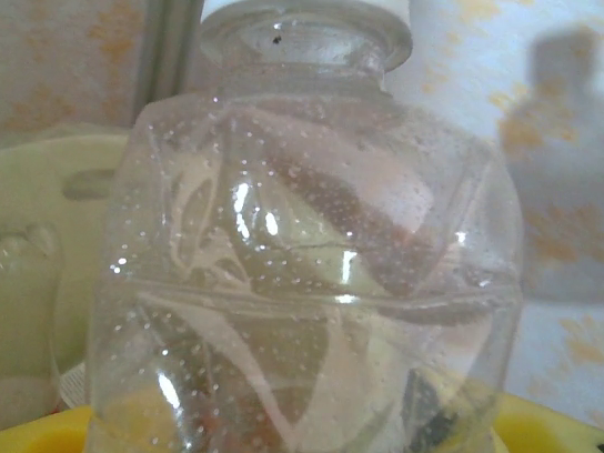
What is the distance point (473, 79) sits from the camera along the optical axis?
313mm

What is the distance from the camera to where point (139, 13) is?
0.356 meters

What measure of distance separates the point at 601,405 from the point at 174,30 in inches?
18.81

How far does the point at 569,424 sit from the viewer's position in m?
0.068

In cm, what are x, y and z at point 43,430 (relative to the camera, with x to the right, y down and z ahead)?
(-4.2, 3.3, 6.8)

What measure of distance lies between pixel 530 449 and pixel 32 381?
1.075 ft

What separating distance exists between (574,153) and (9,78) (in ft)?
1.271

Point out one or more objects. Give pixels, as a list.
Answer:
- clear plastic bottle (303, 258)

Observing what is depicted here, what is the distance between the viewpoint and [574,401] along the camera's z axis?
1.241 feet

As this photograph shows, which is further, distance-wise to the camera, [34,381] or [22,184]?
[34,381]

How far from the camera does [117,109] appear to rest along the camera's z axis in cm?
39.4

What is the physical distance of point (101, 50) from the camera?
342 millimetres

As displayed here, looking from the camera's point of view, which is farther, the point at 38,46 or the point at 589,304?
the point at 589,304

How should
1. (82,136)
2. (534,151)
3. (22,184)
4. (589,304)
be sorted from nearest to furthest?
(22,184) → (82,136) → (534,151) → (589,304)

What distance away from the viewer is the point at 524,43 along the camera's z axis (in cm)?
29.2

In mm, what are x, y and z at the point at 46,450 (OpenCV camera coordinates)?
(-40, 35, 65)

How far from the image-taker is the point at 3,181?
254mm

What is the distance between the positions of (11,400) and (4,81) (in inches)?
8.41
